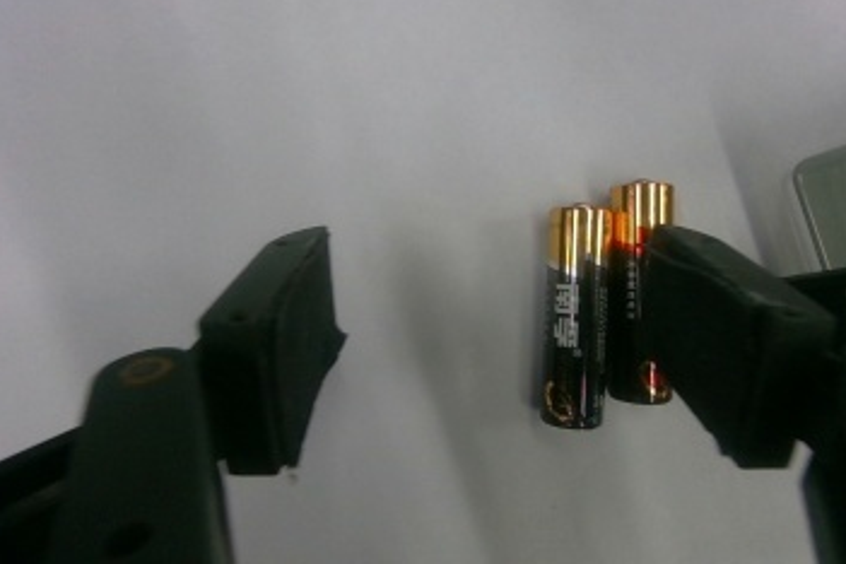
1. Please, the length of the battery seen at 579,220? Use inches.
approximately 1.9 inches
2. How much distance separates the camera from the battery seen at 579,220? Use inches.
approximately 4.5 inches
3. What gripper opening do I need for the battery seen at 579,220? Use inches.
approximately 0.5 inches
